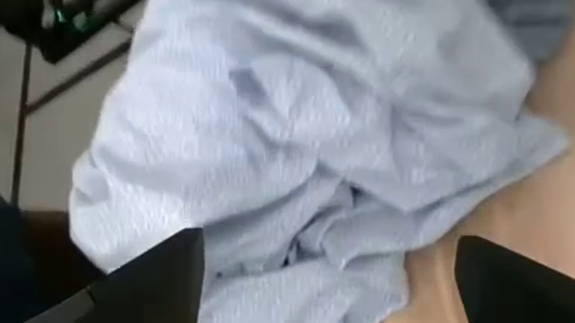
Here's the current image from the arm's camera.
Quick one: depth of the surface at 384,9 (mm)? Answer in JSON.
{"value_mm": 249}
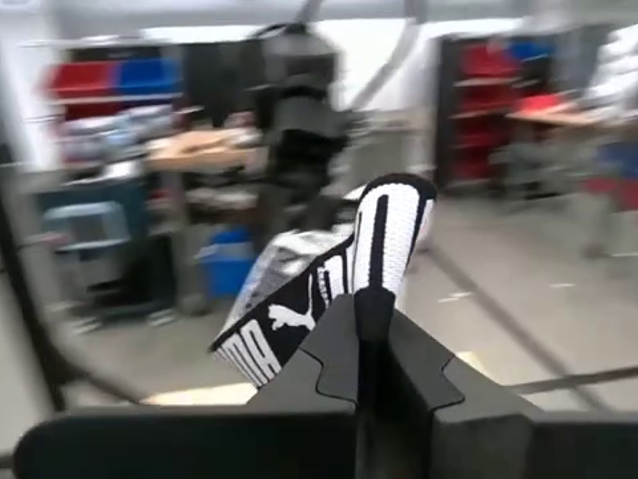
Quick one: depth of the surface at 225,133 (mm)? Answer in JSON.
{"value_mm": 2878}
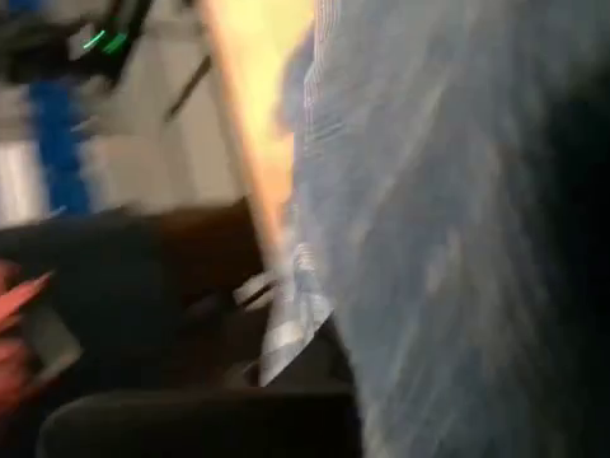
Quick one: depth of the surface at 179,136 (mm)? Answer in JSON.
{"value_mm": 2388}
